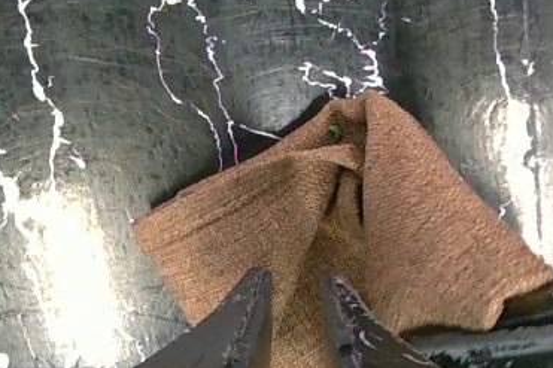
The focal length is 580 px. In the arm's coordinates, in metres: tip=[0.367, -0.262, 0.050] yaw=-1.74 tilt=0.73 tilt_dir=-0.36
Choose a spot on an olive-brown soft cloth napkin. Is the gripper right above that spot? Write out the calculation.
Olive-brown soft cloth napkin: at (324, 203)
Spot straight below the gripper: (287, 266)
Offset right in the image ≈ 0.010 m
Offset up in the image ≈ 0.019 m
Image right, in the arm's axes = (cos(yaw), sin(yaw)) = (cos(-1.74), sin(-1.74)) = (-0.168, -0.986)
Image up, in the arm's axes = (-sin(yaw), cos(yaw)) = (0.986, -0.168)
Move = offset right × image right + offset up × image up = 0.010 × (-0.168, -0.986) + 0.019 × (0.986, -0.168) = (0.017, -0.013) m
Target = tip + move = (0.367, -0.262) + (0.017, -0.013) = (0.384, -0.275) m
Length of the move = √(0.017² + (-0.013)²) = 0.021 m
Lined up (within 0.02 m)? 0.021 ≥ 0.02, so no
